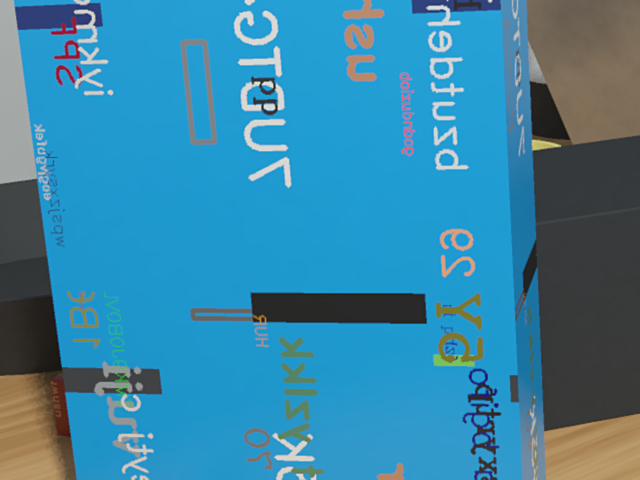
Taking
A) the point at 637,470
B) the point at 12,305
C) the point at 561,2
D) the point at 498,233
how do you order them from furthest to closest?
the point at 561,2 > the point at 12,305 > the point at 637,470 > the point at 498,233

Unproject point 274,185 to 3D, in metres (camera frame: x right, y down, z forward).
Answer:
(-0.015, -0.017, 0.505)

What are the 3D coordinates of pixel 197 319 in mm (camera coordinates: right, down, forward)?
(-41, 26, 526)

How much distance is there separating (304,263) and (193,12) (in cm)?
8.8

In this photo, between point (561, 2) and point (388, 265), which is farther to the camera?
point (561, 2)

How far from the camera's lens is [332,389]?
521mm

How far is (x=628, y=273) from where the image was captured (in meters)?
0.632

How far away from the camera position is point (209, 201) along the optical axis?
51.2cm

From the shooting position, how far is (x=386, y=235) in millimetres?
501

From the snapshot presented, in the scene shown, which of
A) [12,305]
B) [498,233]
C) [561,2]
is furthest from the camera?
[561,2]

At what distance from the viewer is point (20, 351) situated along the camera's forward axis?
0.741 metres

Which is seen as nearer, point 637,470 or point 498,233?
point 498,233

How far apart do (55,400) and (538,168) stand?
0.766 ft

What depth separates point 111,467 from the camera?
55.1 centimetres

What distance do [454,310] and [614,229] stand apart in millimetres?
146

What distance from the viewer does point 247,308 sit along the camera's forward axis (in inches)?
20.47

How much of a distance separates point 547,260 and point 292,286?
0.146 metres

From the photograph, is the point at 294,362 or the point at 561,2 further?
the point at 561,2

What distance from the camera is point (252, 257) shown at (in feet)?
1.687

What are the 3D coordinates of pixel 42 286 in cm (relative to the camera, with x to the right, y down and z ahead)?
(-15.4, 2.6, 87.4)

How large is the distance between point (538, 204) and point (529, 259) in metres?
0.112

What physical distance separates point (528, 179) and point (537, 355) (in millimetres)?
65

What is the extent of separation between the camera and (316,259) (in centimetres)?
50.9
